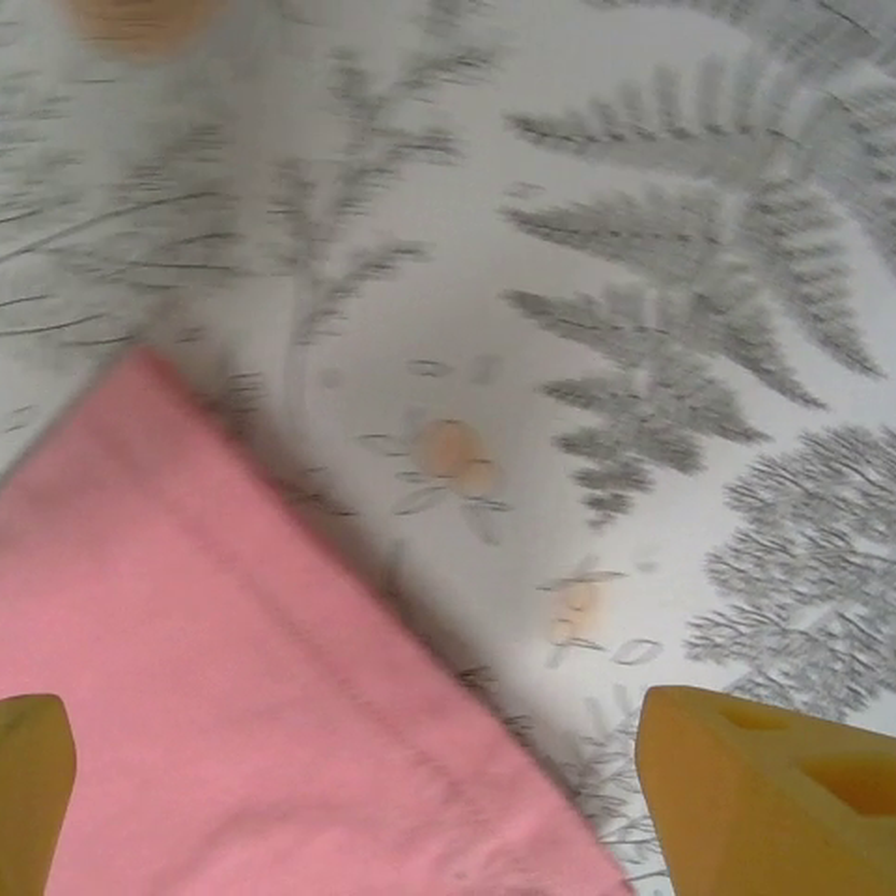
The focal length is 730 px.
- offset to the pink cloth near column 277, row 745, gripper frame: left: 0.017 metres; down: 0.062 metres; forward: 0.054 metres
